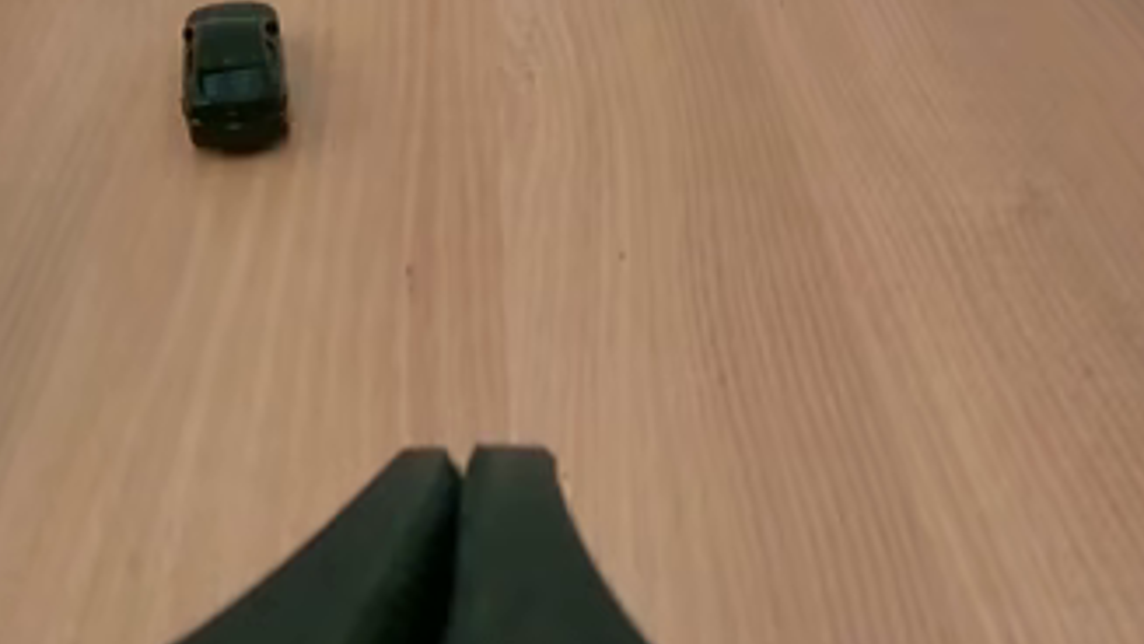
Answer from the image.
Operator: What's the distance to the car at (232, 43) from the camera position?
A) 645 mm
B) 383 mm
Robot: B
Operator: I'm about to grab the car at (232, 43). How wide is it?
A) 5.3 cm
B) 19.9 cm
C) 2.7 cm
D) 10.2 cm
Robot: C
